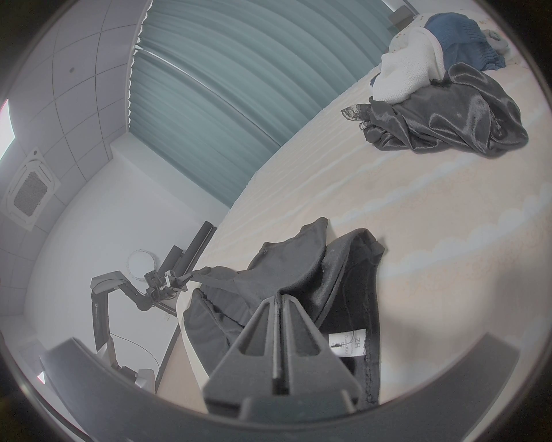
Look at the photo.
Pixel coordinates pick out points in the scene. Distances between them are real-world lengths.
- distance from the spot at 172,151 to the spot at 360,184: 272 cm
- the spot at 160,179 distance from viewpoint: 207 cm
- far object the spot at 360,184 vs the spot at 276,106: the spot at 276,106
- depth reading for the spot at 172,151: 196 cm
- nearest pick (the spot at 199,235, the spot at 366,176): the spot at 366,176
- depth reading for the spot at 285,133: 140 cm
